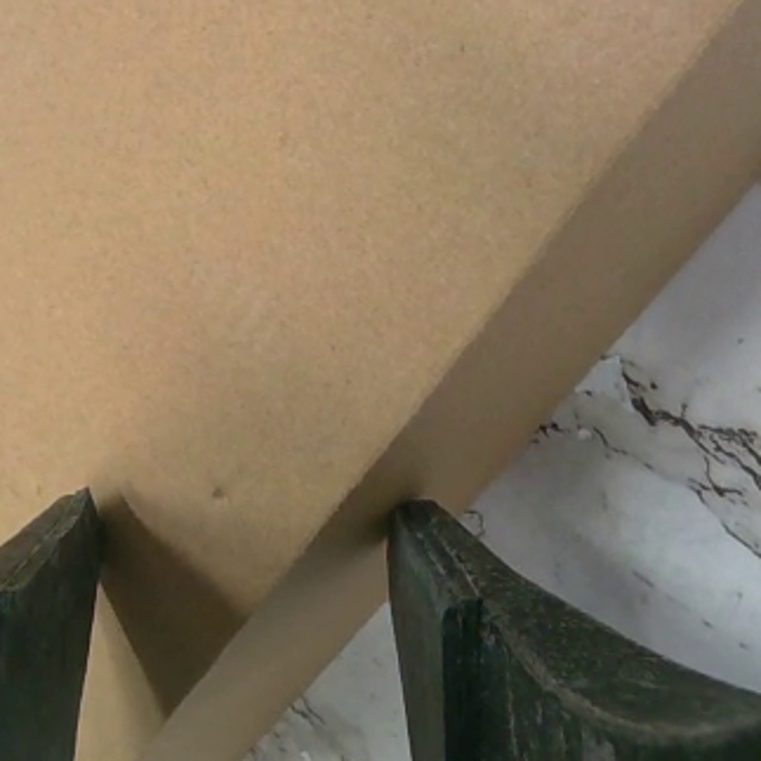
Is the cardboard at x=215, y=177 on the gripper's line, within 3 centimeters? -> no
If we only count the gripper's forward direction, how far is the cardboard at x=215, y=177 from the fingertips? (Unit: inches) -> 1 inch
